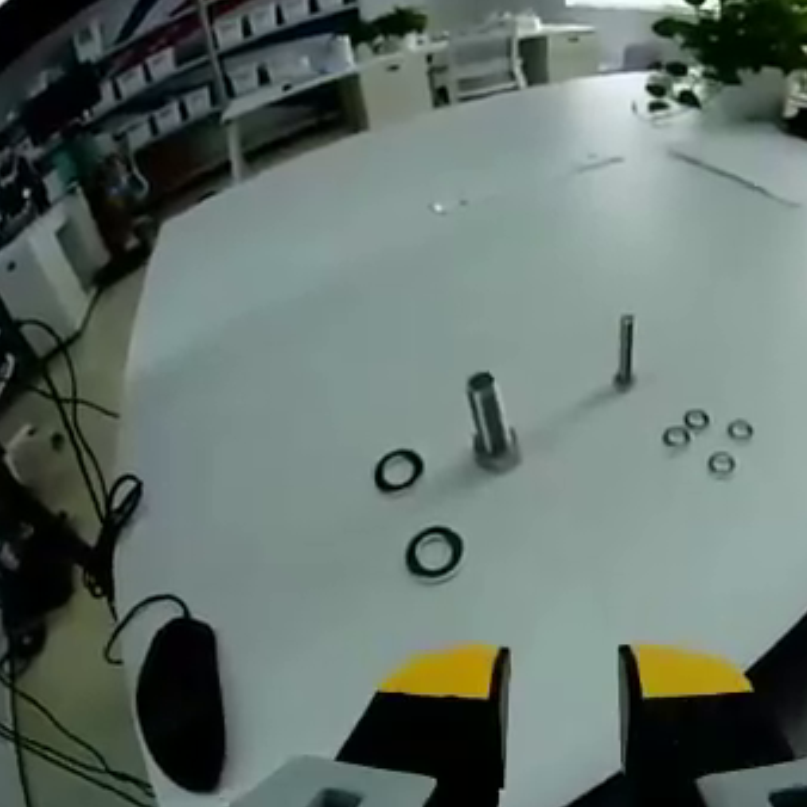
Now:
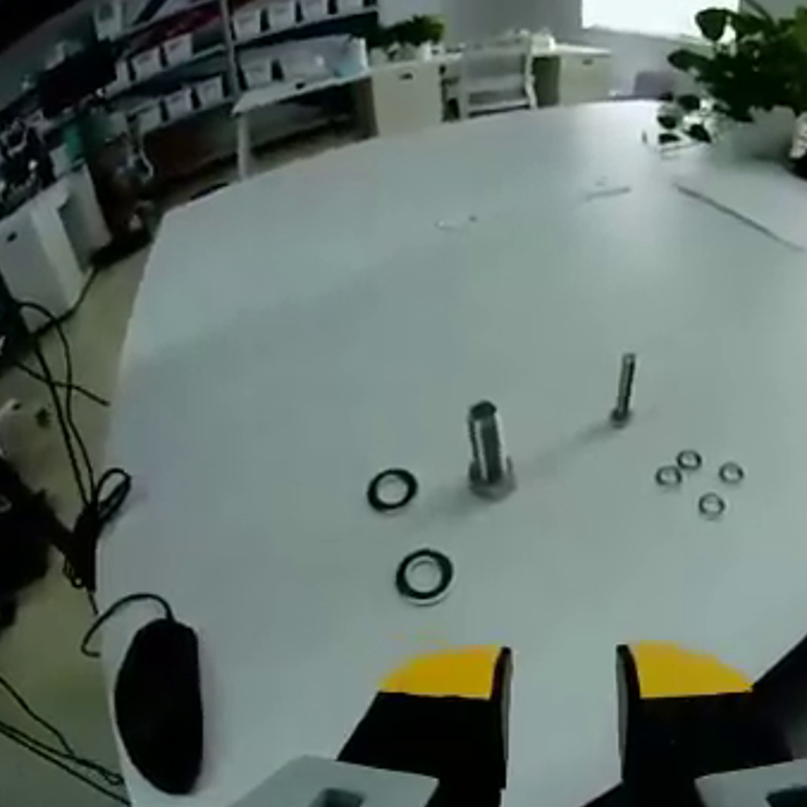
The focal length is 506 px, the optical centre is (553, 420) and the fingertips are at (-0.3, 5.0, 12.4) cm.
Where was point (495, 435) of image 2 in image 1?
[495, 405]
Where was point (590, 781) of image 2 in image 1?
[596, 766]
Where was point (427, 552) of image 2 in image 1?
[436, 529]
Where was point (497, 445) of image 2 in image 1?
[499, 415]
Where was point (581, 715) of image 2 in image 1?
[586, 702]
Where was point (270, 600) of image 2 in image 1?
[283, 591]
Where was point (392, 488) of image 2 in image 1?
[399, 468]
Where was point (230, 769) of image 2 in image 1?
[251, 764]
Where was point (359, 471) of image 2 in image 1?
[364, 455]
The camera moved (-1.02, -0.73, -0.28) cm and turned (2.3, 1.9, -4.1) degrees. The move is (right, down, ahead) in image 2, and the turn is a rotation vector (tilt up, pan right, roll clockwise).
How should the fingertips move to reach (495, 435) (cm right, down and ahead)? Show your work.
Match in image 1: (495, 405)
Lens distortion: small
Corrected for the turn = (495, 405) rotated by (-2.3, -1.9, 4.1) degrees = (478, 421)
Shift in x = 478 - 495 = -17 px
Pixels from centre = 478 - 553 = -75 px
Depth = (focal length * move right - pixels from centre * move ahead) / shift = (506 * (-1.02) - (-75) * (-0.28)) / (-17) = (-516.12 - 21) / (-17) = -537.12 / (-17) = 31.6 cm
Right of the camera = (x - centre x) * depth / focal length = (495 - 553) * 31.6 / 506 = -3.6 cm
Down from the camera = (y - centre y) * depth / focal length = (435 - 420) * 31.6 / 506 = 0.9 cm
From the fingertips = (right, down, depth) - fingertips = (-3.6, 0.9, 31.6) - (-0.3, 5.0, 12.4) = (-3.3, -4.1, 19.2) cm
Would the fingertips close on that exact spot? no
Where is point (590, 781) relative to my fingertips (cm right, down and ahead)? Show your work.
Match in image 1: (596, 766)
Lens distortion: too large to triangulate
Estimated depth ~ 21.1 cm
Right of the camera ~ 1.9 cm
Down from the camera ~ 18.6 cm
From the fingertips = (right, down, depth) - fingertips = (1.9, 18.6, 21.1) - (-0.3, 5.0, 12.4) = (2.2, 13.6, 8.7) cm
Would the fingertips close on that exact spot? no
